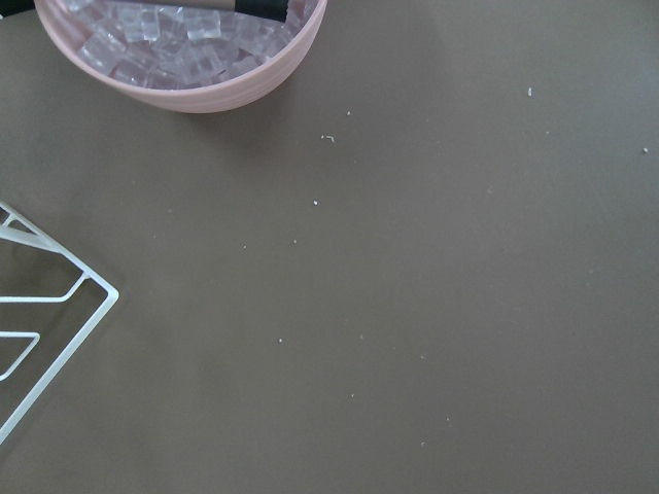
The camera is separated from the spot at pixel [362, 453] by 343 mm.
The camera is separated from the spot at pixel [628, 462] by 337 mm.
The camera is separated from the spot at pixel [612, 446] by 339 mm.
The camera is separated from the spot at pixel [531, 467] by 338 mm.
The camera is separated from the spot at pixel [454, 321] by 357 mm.
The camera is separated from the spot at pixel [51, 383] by 358 mm.
